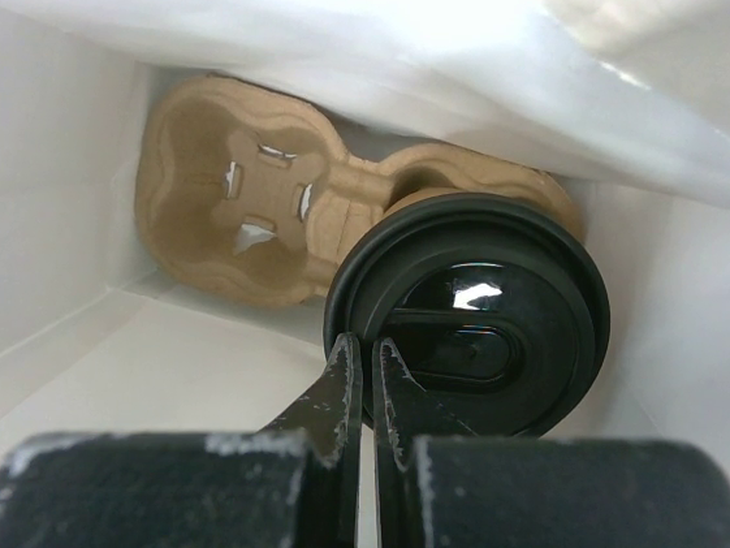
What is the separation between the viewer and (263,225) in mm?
293

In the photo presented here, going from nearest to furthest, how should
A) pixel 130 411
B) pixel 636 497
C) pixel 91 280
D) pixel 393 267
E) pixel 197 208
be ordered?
pixel 636 497, pixel 393 267, pixel 130 411, pixel 91 280, pixel 197 208

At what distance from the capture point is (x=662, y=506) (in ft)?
0.101

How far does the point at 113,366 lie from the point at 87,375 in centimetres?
1.2

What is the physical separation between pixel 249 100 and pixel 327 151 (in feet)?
0.141

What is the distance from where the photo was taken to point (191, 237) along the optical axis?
283mm

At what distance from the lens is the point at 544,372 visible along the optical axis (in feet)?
0.498

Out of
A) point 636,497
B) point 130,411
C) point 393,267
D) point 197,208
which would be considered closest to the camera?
point 636,497

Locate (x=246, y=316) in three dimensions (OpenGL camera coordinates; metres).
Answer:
(-0.065, -0.024, -0.282)

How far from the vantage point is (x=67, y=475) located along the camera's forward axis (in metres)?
0.033

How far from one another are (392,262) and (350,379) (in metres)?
0.047

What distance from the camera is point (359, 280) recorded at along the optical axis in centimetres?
15.0

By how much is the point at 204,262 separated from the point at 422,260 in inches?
6.73

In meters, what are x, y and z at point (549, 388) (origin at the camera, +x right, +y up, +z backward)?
(0.056, -0.035, -0.153)

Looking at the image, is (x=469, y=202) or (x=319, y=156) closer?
(x=469, y=202)

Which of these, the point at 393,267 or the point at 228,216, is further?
the point at 228,216

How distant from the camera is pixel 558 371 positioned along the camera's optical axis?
0.497ft

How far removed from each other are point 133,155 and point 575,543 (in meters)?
0.268

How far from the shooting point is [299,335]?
11.08 inches

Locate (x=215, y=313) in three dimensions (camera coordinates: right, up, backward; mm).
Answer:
(-81, -21, -278)

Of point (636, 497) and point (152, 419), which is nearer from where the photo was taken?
point (636, 497)

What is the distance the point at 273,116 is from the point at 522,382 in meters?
0.164

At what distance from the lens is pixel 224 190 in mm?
293
